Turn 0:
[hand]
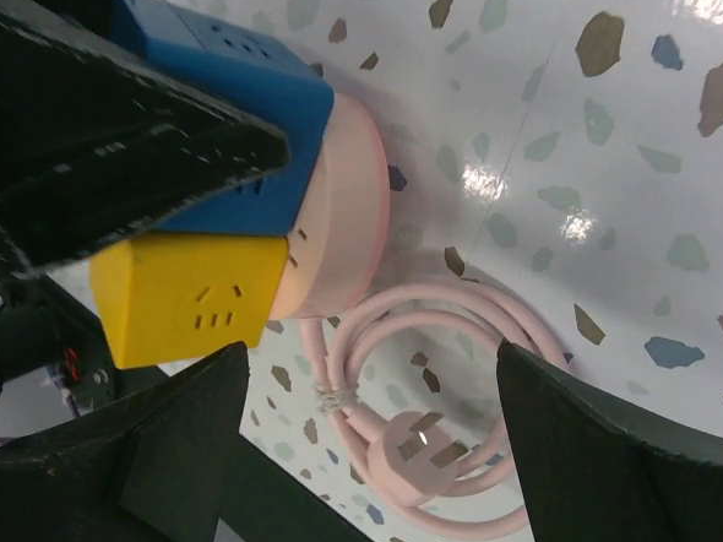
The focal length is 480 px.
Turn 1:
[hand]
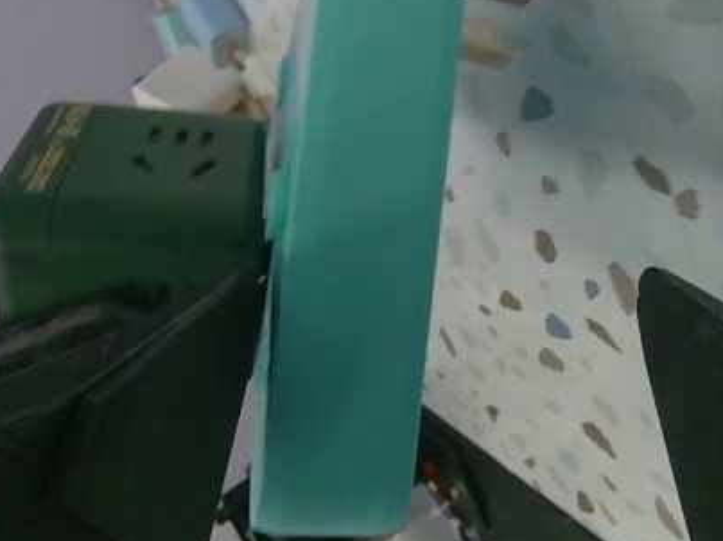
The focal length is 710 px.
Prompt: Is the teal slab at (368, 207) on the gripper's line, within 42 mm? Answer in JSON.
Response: {"answer": true}

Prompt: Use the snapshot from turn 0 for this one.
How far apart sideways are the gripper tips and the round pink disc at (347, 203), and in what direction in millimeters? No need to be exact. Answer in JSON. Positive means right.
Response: {"right_mm": -9}

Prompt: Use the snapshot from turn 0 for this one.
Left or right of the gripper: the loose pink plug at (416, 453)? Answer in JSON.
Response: {"answer": "right"}

